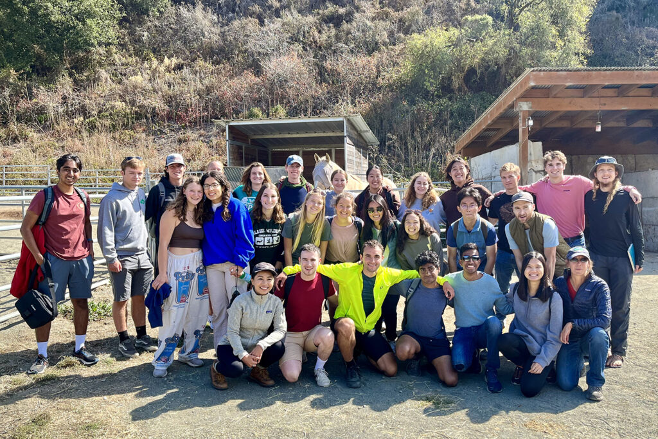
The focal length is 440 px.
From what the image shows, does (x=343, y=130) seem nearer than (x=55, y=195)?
No

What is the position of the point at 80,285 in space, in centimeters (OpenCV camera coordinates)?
(-224, 59, 395)

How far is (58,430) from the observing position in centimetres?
286

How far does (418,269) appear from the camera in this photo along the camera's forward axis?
3.98m

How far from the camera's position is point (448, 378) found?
353 centimetres

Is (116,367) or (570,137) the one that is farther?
(570,137)

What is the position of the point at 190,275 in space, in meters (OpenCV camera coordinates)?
(-1.21, 0.49, 3.82)

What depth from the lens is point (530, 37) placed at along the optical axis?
80.5ft

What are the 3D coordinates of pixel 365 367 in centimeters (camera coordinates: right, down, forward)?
(33, 135, 397)

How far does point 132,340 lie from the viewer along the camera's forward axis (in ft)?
14.4

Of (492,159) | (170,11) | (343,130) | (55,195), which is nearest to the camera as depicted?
(55,195)

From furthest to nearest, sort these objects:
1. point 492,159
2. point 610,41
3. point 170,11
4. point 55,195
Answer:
1. point 170,11
2. point 610,41
3. point 492,159
4. point 55,195

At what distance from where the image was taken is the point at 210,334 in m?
4.88

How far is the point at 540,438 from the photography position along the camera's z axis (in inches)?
107

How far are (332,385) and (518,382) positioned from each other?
1.51 metres

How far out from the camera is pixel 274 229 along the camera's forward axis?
14.1 feet

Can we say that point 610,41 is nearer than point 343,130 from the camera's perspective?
No

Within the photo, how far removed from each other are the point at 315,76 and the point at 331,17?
8.65m

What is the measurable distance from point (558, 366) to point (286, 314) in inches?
89.0

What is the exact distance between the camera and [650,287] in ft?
20.8

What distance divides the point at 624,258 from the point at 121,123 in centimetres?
2766

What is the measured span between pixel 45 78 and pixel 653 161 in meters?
33.9

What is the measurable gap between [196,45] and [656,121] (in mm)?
31421
